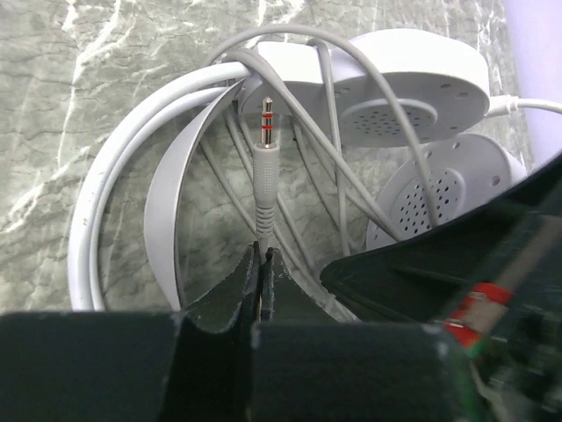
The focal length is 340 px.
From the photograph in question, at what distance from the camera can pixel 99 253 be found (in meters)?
0.146

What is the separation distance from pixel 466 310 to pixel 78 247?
0.436 feet

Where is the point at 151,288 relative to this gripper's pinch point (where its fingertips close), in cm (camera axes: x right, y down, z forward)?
(-5.3, 1.7, 0.8)

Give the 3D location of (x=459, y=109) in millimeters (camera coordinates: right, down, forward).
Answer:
(90, -52, 171)

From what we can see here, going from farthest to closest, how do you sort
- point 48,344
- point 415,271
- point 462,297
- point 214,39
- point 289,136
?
point 289,136, point 214,39, point 415,271, point 462,297, point 48,344

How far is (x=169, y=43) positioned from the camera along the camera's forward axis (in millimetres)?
176

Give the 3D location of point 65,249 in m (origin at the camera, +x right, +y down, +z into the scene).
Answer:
(-0.088, 0.015, 0.140)

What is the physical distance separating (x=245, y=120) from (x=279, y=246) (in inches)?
2.96

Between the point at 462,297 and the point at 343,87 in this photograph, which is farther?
the point at 343,87

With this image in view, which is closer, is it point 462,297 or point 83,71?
point 462,297

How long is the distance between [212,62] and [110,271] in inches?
4.69

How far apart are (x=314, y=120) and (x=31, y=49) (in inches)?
5.09

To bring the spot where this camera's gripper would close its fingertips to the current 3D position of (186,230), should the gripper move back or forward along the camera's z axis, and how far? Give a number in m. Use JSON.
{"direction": "forward", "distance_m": 0.021}

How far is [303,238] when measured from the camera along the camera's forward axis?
0.210 meters

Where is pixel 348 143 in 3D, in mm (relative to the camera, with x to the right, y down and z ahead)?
(42, -42, 210)

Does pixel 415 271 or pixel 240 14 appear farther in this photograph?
pixel 240 14

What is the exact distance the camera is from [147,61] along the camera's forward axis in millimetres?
169

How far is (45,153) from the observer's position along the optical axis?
14.0cm

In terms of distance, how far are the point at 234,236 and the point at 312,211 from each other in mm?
56

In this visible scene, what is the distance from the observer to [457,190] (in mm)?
192

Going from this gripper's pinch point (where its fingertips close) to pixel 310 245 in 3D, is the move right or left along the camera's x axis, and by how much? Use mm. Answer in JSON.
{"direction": "right", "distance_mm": 25}

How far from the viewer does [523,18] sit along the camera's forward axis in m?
0.490

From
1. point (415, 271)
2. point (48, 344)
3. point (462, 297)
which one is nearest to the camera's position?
point (48, 344)

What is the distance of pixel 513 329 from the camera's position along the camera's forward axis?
8.2 cm

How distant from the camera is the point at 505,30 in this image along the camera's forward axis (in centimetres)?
44.1

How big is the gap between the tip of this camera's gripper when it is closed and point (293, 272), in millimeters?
59

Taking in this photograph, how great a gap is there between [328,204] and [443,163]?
2.90 inches
